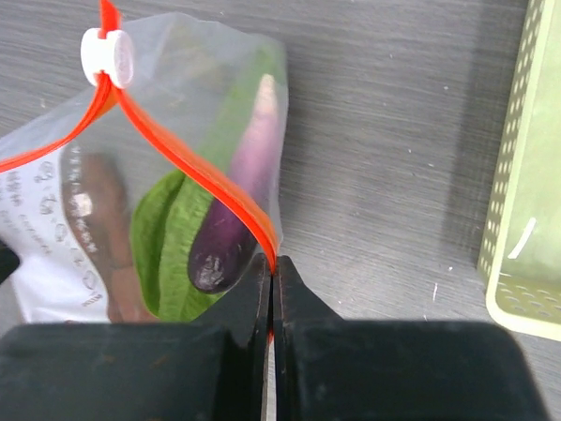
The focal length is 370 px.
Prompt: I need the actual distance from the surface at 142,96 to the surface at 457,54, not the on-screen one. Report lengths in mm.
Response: 305 millimeters

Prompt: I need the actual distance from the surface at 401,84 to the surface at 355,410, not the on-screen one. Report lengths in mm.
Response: 328 millimeters

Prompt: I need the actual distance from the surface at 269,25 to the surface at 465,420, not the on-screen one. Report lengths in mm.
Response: 371 millimeters

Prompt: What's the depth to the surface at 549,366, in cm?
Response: 30.3 centimeters

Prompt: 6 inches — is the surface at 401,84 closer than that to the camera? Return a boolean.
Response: false

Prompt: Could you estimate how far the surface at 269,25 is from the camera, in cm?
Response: 34.6 centimeters

